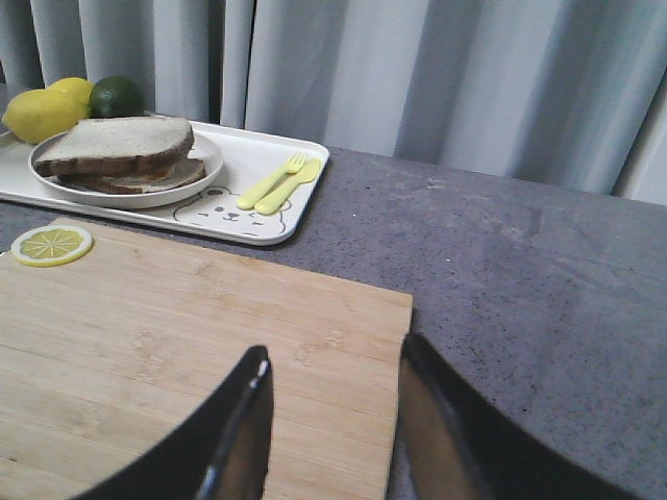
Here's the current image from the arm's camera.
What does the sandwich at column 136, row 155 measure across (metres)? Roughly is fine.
0.14 m.
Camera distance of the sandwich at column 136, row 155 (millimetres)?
509 mm.
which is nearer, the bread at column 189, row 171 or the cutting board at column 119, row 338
The cutting board.
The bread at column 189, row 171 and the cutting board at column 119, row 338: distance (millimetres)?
253 mm.
